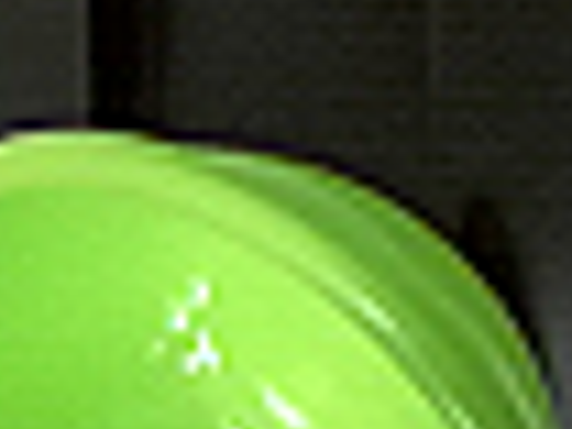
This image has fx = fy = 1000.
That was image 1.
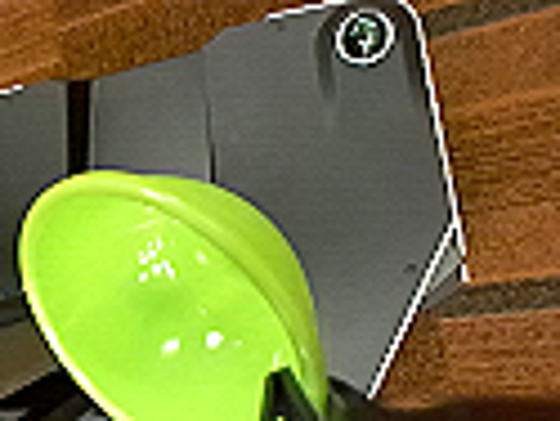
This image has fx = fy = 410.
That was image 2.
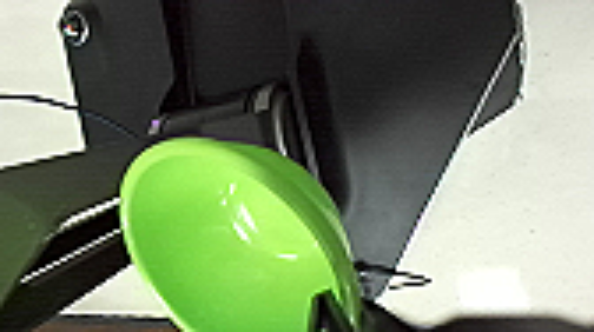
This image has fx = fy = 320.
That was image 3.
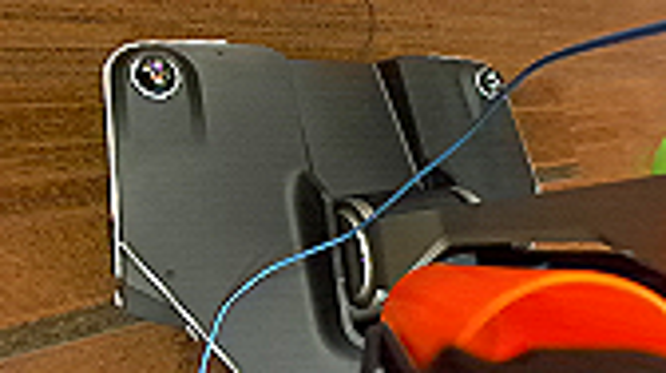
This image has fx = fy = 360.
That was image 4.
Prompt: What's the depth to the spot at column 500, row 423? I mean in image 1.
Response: 5.2 inches

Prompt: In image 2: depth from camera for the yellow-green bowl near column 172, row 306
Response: 6.6 inches

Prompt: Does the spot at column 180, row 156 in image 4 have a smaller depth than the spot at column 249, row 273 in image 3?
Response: no

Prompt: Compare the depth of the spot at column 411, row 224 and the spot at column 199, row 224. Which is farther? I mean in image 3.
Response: the spot at column 411, row 224

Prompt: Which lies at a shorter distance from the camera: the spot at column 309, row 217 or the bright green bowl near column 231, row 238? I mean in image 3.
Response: the spot at column 309, row 217

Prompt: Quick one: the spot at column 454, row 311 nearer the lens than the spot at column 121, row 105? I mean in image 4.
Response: yes

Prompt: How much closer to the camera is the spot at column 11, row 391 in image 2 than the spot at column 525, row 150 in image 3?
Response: 14.1 inches

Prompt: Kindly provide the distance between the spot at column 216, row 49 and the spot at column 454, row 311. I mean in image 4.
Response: 18.3 inches

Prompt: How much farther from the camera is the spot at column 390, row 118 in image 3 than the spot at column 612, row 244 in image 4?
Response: 7.0 inches

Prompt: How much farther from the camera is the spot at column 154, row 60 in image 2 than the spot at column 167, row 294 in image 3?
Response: 23.1 inches

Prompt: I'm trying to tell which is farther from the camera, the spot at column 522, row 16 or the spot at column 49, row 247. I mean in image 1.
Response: the spot at column 522, row 16

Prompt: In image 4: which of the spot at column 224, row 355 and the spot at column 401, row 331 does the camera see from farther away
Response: the spot at column 224, row 355

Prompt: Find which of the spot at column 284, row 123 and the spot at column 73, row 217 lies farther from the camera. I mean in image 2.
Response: the spot at column 284, row 123

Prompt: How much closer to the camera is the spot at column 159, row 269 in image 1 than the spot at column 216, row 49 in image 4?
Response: 11.7 inches

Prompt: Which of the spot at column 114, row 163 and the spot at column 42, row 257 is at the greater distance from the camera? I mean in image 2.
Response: the spot at column 114, row 163

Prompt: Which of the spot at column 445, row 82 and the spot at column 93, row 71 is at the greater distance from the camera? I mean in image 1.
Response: the spot at column 93, row 71

